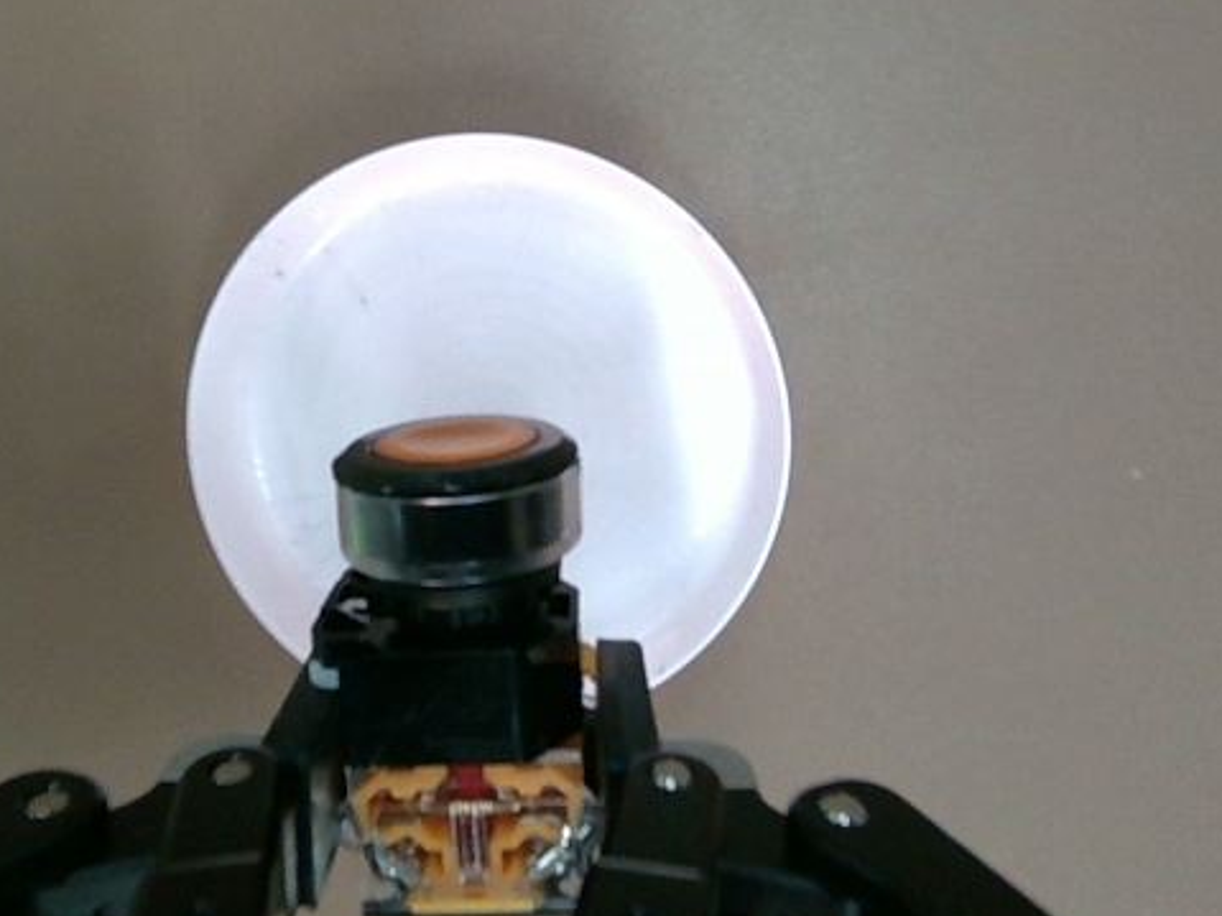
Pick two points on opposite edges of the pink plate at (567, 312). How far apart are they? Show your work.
Actual size ≈ 18.6 cm
Edge pixels: (190, 381), (788, 423)
Size in the image = √((788 − 190)² + (423 − 381)²) = 599 px
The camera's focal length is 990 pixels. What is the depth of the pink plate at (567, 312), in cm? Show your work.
Depth = focal length × actual size / size in the image = 990 × 18.6 / 599 = 30.7 cm
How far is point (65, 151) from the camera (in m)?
0.317
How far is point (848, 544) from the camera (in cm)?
31.0
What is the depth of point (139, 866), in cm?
10.7
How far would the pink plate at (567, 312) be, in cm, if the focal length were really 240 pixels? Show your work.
Depth = focal length × actual size / size in the image = 240 × 18.6 / 599 = 7.5 cm
